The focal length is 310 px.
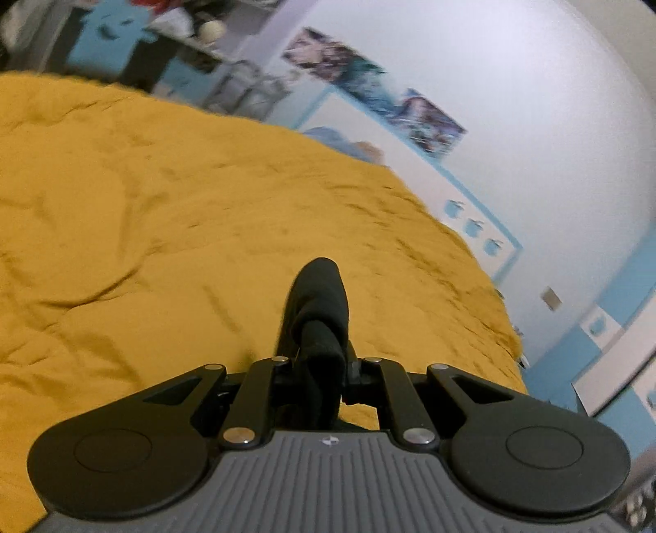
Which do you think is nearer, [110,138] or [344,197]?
[110,138]

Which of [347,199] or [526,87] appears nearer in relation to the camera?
[347,199]

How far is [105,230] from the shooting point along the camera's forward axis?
275mm

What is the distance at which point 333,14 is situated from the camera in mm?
1565

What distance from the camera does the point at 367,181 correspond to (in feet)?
4.19

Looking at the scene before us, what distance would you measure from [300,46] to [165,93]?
0.96 meters

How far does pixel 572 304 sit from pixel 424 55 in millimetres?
1995

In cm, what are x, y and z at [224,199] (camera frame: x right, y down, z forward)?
(-18.3, -13.3, 52.4)

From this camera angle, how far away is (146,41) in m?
1.34

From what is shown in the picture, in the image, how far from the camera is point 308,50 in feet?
5.53

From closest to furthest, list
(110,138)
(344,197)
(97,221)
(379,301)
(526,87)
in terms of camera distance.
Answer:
1. (97,221)
2. (110,138)
3. (379,301)
4. (344,197)
5. (526,87)

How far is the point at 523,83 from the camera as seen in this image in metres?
1.41

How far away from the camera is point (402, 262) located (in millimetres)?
1018

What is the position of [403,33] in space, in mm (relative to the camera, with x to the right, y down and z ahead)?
(503, -1570, 1511)

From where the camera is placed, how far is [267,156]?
0.84 m

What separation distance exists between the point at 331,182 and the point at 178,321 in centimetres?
92.7

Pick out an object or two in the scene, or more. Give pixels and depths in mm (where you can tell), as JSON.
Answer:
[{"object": "bedspread", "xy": [164, 205], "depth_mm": 378}, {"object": "black pants", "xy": [319, 303]}]

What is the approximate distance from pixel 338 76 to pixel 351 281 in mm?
1675
